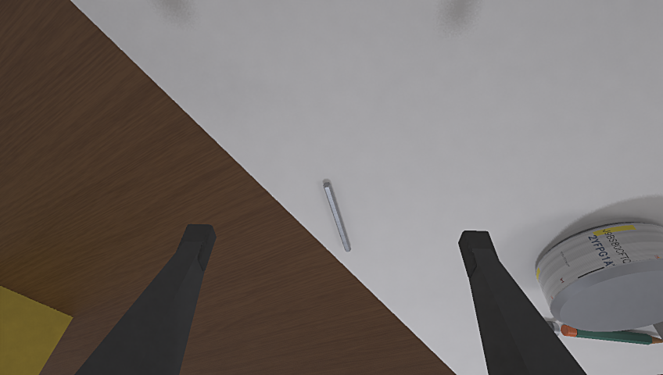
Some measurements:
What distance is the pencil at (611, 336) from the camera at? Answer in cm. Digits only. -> 31
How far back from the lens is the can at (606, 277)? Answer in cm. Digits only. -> 20
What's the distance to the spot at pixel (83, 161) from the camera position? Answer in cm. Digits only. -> 103
